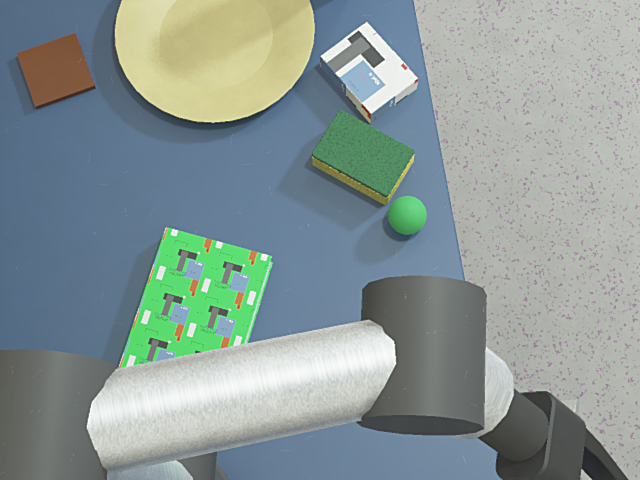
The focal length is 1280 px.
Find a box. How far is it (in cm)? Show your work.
Position in the image: (368, 72)
Opposite edges: (341, 41), (396, 103)
Size in pixels = sqrt((396 - 341)^2 + (103 - 41)^2) = 83 px
Actual size ≈ 9.7 cm
Distance = focal length * actual size / size in pixels = 1280 * 9.7 / 83 = 149.6 cm
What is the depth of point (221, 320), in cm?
138.9
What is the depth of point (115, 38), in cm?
149.5
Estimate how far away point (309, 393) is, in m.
0.87
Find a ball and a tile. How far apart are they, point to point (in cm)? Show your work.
Ball: at (407, 215), depth ≈ 140.4 cm
Tile: at (56, 71), depth ≈ 149.6 cm
Difference in the image plane ≈ 43.9 cm
Depth difference = 149.6 - 140.4 = 9.2 cm
Distance = sqrt(difference in the image plane^2 + depth difference^2) = sqrt(43.9^2 + 9.2^2) = 44.9 cm
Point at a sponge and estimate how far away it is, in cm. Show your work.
Position in the image: (363, 157)
Opposite edges: (323, 135), (401, 178)
Size in pixels = sqrt((401 - 323)^2 + (178 - 135)^2) = 89 px
Actual size ≈ 10.2 cm
Distance = focal length * actual size / size in pixels = 1280 * 10.2 / 89 = 146.7 cm
